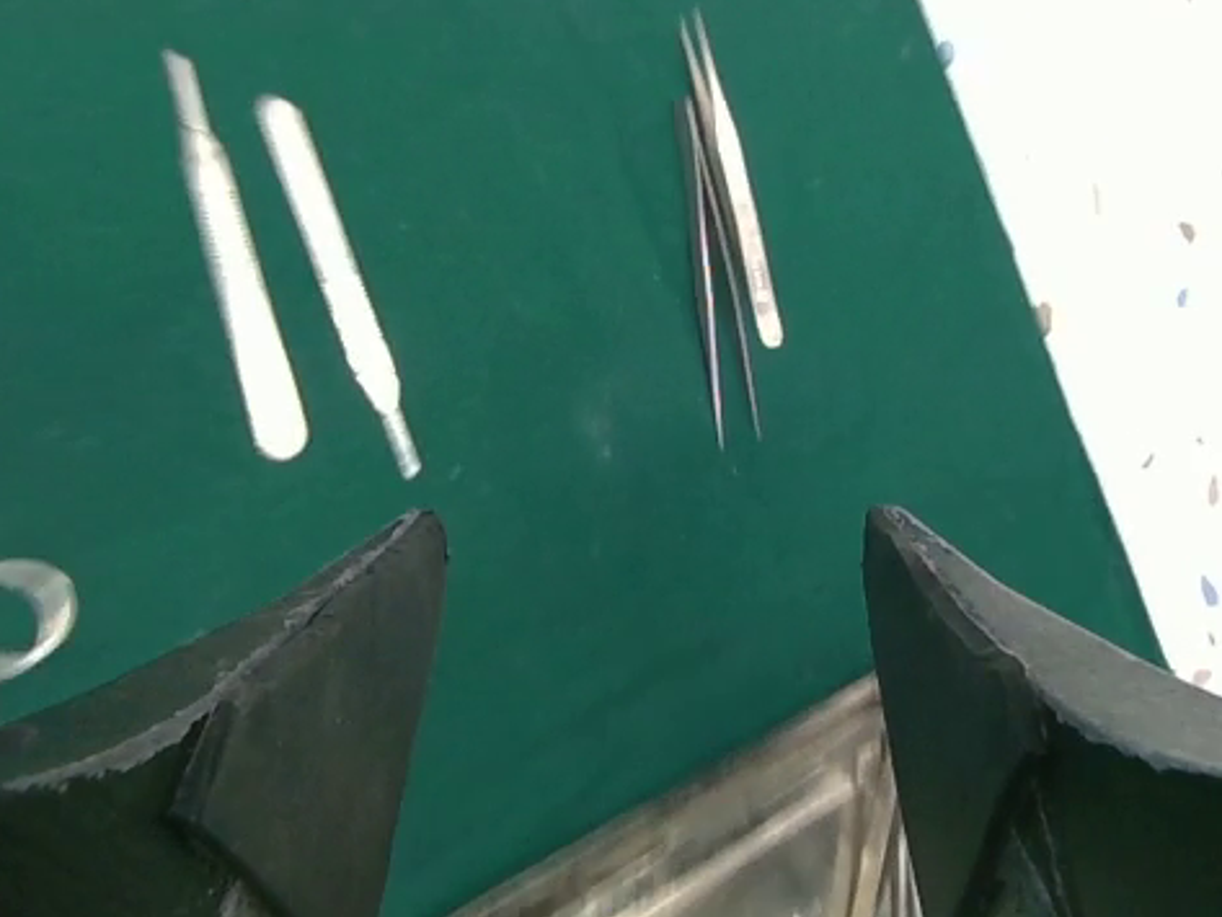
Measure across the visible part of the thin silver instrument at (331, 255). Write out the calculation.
Actual size ~ 12.7 cm
Edge pixels: (272, 96), (413, 477)
Size in pixels = sqrt((413 - 272)**2 + (477 - 96)**2) = 406 px
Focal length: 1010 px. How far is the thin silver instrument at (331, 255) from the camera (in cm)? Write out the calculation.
Distance from the camera = focal length * actual size / size in pixels = 1010 * 12.7 / 406 = 31.6 cm
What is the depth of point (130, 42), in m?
0.29
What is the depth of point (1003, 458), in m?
0.45
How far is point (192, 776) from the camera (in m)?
0.07
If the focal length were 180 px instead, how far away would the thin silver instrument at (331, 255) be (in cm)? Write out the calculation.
Distance from the camera = focal length * actual size / size in pixels = 180 * 12.7 / 406 = 5.6 cm
